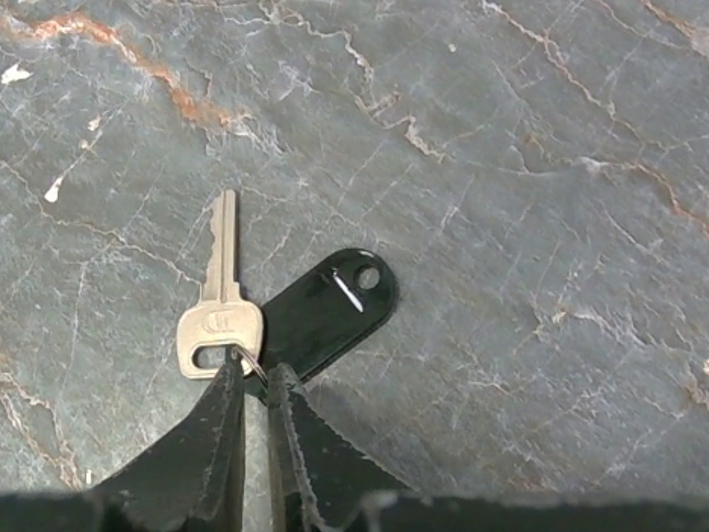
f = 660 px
Input: Compute the norm of the vector from the grey table @ 532,165 to the spot at 690,259. Answer in cm.
Output: 4.2 cm
Input: How distant is the spot at 512,76 from the spot at 184,382 (cm)?
Output: 11.8 cm
Input: Tell me the distance from the viewpoint to the grey table @ 532,165. Answer in cm.
Output: 17.3 cm
Input: Tell me the distance from the viewpoint to the spot at 184,382. Answer in cm.
Output: 16.7 cm
Input: Nearer to camera: the spot at 458,414, or the spot at 512,76?
Output: the spot at 458,414
Input: From where this photo was taken, how far away is the spot at 205,326 (cm)?
Output: 16.8 cm
Input: What depth does the camera see the spot at 690,259 at (cm)?
Output: 16.2 cm
Input: i need the depth for the spot at 338,143
Answer in cm.
Output: 18.2 cm
